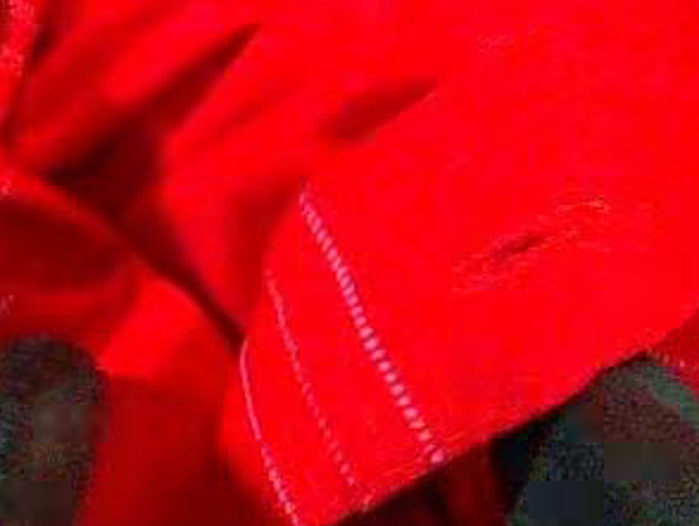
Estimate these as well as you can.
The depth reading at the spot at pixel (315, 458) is 3.4 inches.
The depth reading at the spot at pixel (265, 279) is 3.7 inches.
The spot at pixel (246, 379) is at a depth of 3.6 inches.
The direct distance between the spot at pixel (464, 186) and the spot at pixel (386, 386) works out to 0.8 inches.
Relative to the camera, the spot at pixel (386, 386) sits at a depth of 3.4 inches.
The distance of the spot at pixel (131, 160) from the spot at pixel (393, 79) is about 1.5 inches.
